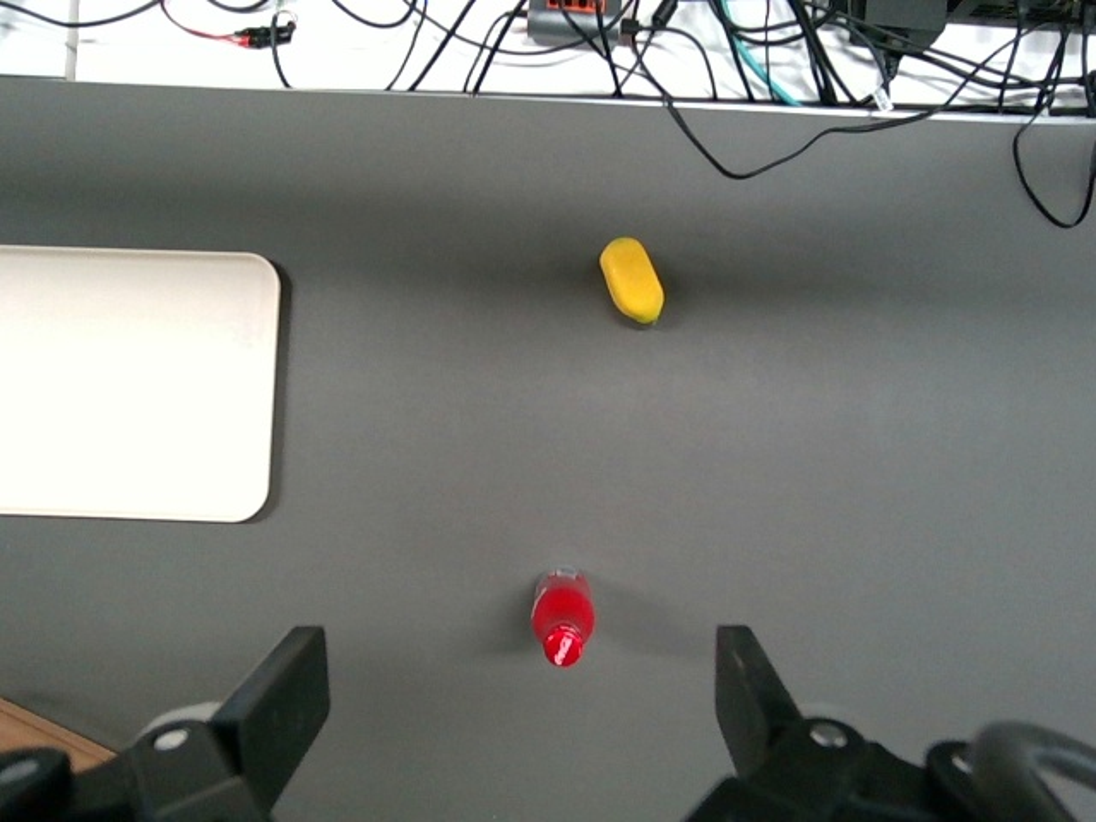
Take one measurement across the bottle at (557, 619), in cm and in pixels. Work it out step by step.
Physical span ≈ 5.0 cm
Edges: (531, 619), (595, 619)
Apparent span = 595 - 531 = 64 px
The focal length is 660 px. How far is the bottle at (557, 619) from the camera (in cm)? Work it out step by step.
Distance from the camera = focal length × physical span / apparent span = 660 × 5.0 / 64 = 51.6 cm
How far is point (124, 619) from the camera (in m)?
0.64
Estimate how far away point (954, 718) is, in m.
0.65
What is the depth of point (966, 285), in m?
0.67
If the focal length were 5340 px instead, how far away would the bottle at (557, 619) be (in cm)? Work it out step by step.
Distance from the camera = focal length × physical span / apparent span = 5340 × 5.0 / 64 = 417.2 cm
